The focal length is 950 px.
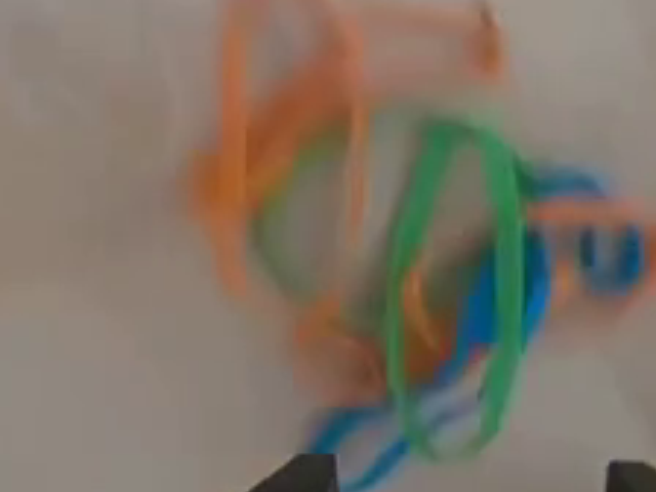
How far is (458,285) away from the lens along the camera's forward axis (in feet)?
0.739

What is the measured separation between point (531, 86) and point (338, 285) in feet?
0.214

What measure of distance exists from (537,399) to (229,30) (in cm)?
11.8

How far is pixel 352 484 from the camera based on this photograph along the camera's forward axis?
0.230 m

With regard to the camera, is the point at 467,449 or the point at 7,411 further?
the point at 467,449

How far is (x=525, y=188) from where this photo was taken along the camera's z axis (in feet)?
0.740

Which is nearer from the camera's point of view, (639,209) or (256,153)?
(256,153)

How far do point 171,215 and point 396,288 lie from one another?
0.053 meters

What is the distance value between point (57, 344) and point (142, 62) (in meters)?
0.061

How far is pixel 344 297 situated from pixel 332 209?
20mm

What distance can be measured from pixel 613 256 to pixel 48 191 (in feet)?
0.447

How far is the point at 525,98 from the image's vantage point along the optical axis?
22.4 cm

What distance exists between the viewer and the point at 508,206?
21.9 centimetres

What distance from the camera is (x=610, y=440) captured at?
250 millimetres

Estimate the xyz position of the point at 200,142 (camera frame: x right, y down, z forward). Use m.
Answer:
(-0.026, -0.022, 0.206)

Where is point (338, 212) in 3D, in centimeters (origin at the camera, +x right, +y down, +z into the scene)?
(0.3, -0.7, 21.5)

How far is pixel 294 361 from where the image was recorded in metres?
0.220

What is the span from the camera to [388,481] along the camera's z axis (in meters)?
0.233

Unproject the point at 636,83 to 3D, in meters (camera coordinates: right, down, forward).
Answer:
(0.076, -0.040, 0.232)

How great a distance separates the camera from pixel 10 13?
0.191 m
